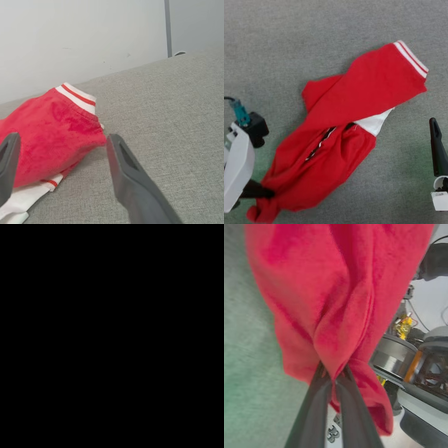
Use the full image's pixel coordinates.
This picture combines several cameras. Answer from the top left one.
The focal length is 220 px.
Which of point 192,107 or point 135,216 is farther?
point 192,107

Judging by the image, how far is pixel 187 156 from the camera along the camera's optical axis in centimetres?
22.1

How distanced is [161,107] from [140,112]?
2.5 centimetres

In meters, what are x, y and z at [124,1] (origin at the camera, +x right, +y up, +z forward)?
(0.029, 0.262, 0.529)

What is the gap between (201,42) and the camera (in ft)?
2.230

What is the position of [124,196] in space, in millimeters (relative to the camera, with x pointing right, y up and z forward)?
(4, -30, 84)

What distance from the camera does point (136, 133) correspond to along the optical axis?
25.4cm

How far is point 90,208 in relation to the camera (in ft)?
0.624

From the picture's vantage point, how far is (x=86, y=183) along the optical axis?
0.685 feet

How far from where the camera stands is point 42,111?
248 mm

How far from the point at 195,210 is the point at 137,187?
126 millimetres

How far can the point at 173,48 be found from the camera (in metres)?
0.676

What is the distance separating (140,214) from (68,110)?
0.606 feet

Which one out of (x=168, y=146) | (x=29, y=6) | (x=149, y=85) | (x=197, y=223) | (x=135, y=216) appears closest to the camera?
(x=135, y=216)

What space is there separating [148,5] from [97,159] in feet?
1.473

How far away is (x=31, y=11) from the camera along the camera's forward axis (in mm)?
494

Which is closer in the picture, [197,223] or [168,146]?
[197,223]

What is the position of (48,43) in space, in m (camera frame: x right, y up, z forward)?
(-0.162, 0.177, 0.542)

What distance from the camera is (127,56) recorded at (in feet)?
1.973

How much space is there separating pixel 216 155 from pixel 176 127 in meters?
0.047

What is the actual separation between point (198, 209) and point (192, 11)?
579 millimetres

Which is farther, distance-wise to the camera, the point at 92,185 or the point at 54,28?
the point at 54,28

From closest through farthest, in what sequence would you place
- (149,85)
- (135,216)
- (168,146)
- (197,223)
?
(135,216) < (197,223) < (168,146) < (149,85)
